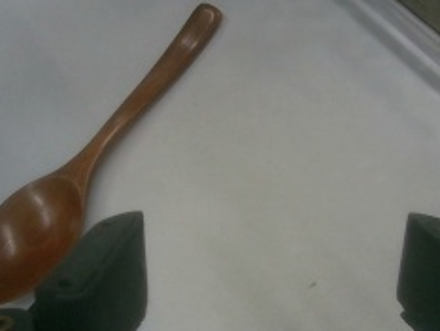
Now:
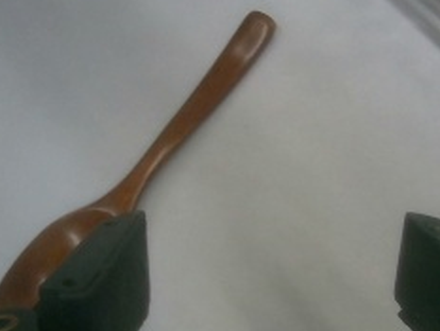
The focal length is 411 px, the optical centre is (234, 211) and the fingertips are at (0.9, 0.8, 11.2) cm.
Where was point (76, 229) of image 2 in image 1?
[39, 194]
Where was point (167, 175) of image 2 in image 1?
[123, 147]
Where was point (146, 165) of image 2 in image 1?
[102, 137]
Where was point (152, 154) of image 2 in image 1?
[108, 127]
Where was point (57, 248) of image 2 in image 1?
[23, 212]
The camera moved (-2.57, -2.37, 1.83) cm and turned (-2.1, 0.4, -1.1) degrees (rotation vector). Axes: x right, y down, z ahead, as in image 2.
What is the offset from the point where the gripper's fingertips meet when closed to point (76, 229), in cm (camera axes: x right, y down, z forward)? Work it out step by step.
Same point in image 1: (39, 194)
Lens distortion: small
Without the rotation = (39, 194) rotated by (2.1, -0.4, 1.1) degrees = (36, 175)
Disparity in y = 175 - 229 = -54 px
Pixels from centre = 175 - 211 = -36 px
Depth = (focal length * move down - pixels from centre * move ahead) / disparity = (411 * (-2.37) - (-36) * 1.83) / (-54) = (-974.07 - (-65.88)) / (-54) = -908.19 / (-54) = 16.8 cm
Right of the camera = (x - centre x) * depth / focal length = (76 - 234) * 16.8 / 411 = -6.5 cm
Down from the camera = (y - centre y) * depth / focal length = (229 - 211) * 16.8 / 411 = 0.7 cm
From the fingertips = (right, down, depth) - fingertips = (-6.5, 0.7, 16.8) - (0.9, 0.8, 11.2) = (-7.4, -0.1, 5.6) cm
Would closing now pinch that exact spot? no
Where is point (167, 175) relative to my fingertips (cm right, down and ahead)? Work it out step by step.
Same point in image 1: (123, 147)
Lens distortion: small
Without the rotation = (123, 147) rotated by (2.1, -0.4, 1.1) degrees = (121, 129)
Disparity in x = 121 - 167 = -46 px
Pixels from centre = 121 - 234 = -113 px
Depth = (focal length * move right - pixels from centre * move ahead) / disparity = (411 * (-2.57) - (-113) * 1.83) / (-46) = (-1056.27 - (-206.79)) / (-46) = -849.48 / (-46) = 18.5 cm
Right of the camera = (x - centre x) * depth / focal length = (167 - 234) * 18.5 / 411 = -3.0 cm
Down from the camera = (y - centre y) * depth / focal length = (175 - 211) * 18.5 / 411 = -1.6 cm
From the fingertips = (right, down, depth) - fingertips = (-3.0, -1.6, 18.5) - (0.9, 0.8, 11.2) = (-3.9, -2.4, 7.3) cm
Would closing now pinch that exact spot? no
